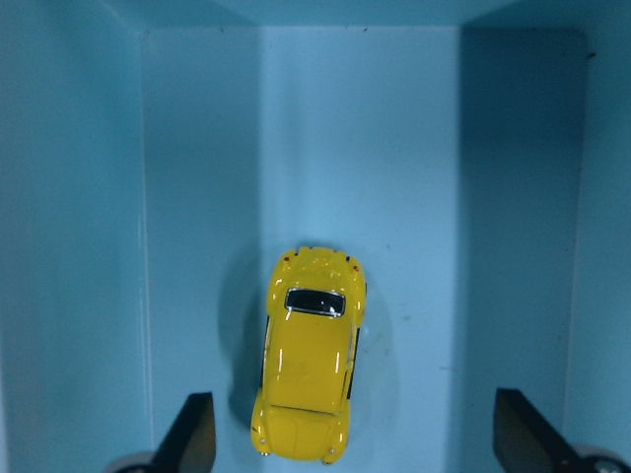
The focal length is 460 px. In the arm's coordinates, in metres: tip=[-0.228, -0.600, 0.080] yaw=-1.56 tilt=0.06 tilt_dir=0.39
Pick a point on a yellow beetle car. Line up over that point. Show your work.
Yellow beetle car: at (316, 296)
Going straight down, the gripper lands at: (347, 367)
Error right in the picture ≈ -0.014 m
Error up in the picture ≈ 0.031 m
Picture right, in the arm's axes = (cos(yaw), sin(yaw)) = (cos(-1.56), sin(-1.56)) = (0.011, -1.000)
Picture up, in the arm's axes = (-sin(yaw), cos(yaw)) = (1.000, 0.011)
Move = error right * picture right + error up * picture up = -0.014 * (0.011, -1.000) + 0.031 * (1.000, 0.011) = (0.031, 0.014) m
Goal = tip + move = (-0.228, -0.600) + (0.031, 0.014) = (-0.197, -0.586) m
Length of the move = sqrt(0.031^2 + 0.014^2) = 0.034 m
Already lined up (within 0.02 m)? 0.034 >= 0.02, so no
